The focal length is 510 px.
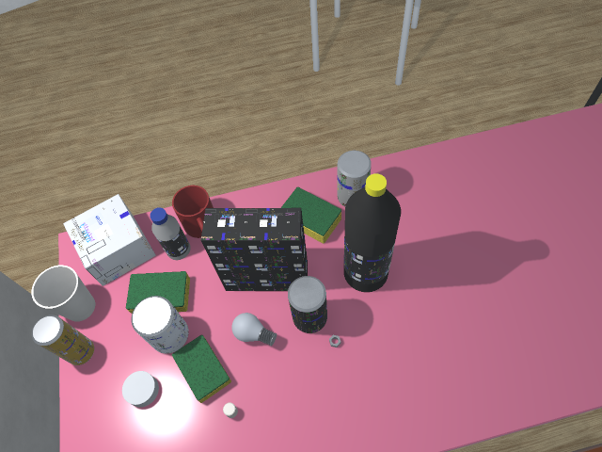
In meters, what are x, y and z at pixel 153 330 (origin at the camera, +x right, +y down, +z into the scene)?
(-0.249, 0.176, 0.861)

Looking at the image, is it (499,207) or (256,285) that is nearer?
(256,285)

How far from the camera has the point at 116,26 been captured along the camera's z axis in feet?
8.493

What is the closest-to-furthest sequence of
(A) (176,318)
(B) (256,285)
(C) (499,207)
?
(A) (176,318) < (B) (256,285) < (C) (499,207)

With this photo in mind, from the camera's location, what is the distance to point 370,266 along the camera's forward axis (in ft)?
2.913

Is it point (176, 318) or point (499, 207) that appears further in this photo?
point (499, 207)

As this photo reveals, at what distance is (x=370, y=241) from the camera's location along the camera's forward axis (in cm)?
80.7

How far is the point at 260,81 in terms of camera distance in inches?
91.97

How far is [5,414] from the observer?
1069mm

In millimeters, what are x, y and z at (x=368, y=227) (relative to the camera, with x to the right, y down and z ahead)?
(103, 2, 782)

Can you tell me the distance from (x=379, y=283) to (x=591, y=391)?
40.0 cm

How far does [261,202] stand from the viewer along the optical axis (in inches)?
43.53

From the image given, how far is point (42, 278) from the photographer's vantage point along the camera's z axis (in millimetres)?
937

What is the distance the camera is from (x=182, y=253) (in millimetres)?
1034

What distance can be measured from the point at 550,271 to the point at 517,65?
1.607 meters

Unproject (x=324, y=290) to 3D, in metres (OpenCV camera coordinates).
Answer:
(0.039, 0.109, 0.866)

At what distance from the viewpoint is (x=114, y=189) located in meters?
2.083

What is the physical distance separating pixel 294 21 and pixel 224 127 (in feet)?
2.400

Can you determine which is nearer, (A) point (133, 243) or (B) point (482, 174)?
(A) point (133, 243)

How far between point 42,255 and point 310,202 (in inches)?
53.54

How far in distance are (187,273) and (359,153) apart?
421mm

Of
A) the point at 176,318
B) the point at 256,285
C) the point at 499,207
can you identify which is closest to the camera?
the point at 176,318

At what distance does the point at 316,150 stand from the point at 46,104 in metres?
1.279
